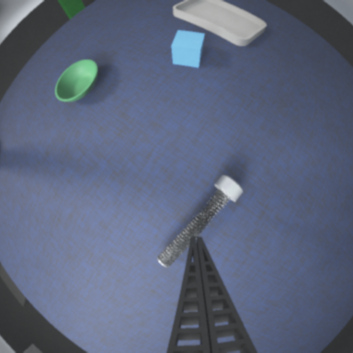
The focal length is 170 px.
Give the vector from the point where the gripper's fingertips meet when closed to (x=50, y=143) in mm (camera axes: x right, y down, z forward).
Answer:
(-219, -102, 104)

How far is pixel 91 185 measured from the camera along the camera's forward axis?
8.38 inches

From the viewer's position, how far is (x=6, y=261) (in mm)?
210

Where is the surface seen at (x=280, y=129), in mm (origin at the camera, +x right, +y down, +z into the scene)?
(148, -68, 208)

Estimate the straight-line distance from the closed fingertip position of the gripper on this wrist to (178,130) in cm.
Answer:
14.3

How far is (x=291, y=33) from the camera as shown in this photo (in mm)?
224

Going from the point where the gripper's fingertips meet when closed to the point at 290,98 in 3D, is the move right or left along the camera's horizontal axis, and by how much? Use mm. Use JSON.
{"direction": "right", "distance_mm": 167}

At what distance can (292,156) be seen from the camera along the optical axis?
203 millimetres

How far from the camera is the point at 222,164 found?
0.680ft

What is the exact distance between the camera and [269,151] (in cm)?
20.6

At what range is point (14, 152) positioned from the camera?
227 mm

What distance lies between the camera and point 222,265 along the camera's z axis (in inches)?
7.72

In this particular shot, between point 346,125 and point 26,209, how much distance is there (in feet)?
2.04

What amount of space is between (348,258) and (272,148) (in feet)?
0.92

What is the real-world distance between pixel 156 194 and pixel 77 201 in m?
0.12

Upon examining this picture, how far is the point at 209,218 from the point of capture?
0.599 ft

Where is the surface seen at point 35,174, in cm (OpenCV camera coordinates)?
(-23.9, -0.4, 22.0)

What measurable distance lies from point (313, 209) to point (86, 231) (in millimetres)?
332

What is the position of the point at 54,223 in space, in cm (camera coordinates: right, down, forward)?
(-18.9, 7.3, 21.1)

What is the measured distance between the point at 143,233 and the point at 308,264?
0.851 ft

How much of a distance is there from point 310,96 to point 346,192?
183 millimetres
